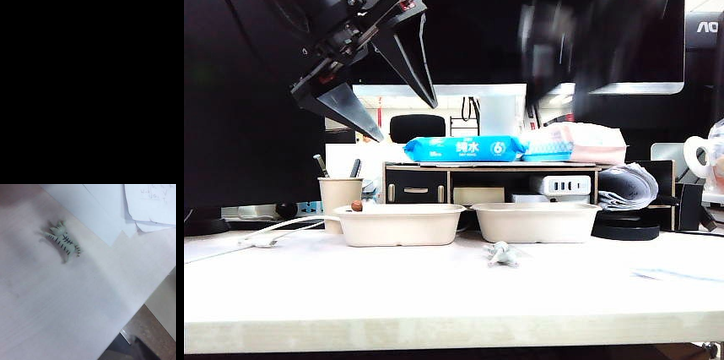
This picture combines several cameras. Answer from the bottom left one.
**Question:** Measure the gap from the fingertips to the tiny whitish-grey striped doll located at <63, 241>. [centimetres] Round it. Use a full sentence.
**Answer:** The distance from the fingertips to the tiny whitish-grey striped doll located at <63, 241> is 18 centimetres.

